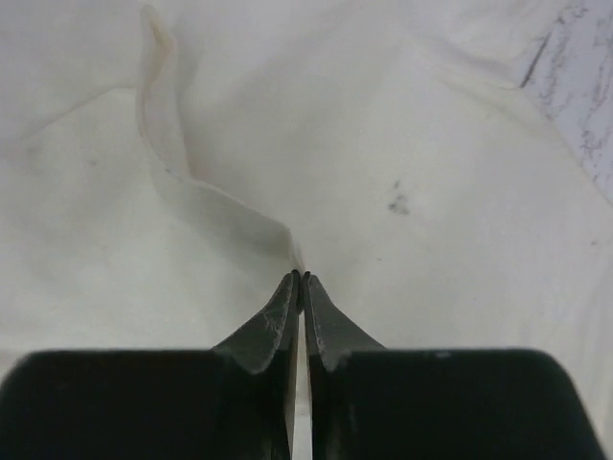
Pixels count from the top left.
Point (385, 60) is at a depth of 8.0 inches.
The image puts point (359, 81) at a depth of 7.9 inches.
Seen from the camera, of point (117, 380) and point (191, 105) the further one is point (191, 105).
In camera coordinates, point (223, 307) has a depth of 7.7 inches.
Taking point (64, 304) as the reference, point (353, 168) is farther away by 1.6 inches.
